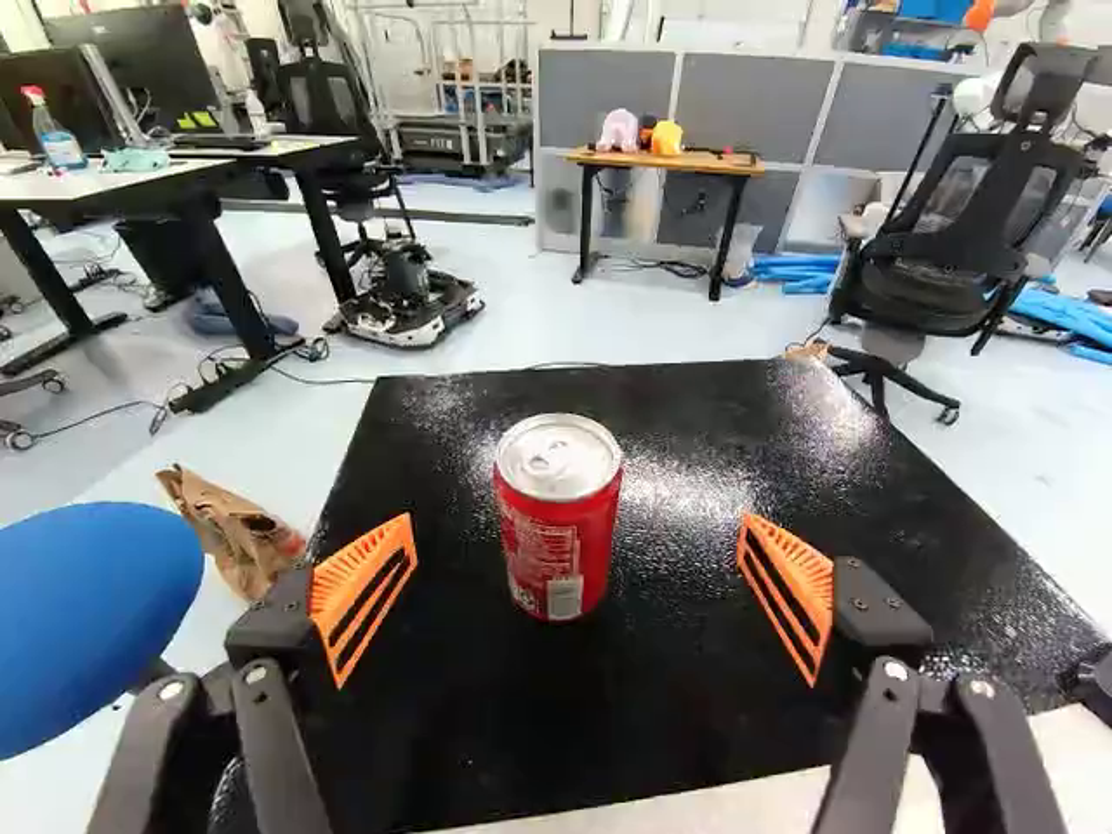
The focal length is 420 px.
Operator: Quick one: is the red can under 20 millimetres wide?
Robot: Nope
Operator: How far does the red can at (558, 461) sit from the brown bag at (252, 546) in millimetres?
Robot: Looks like 972 millimetres.
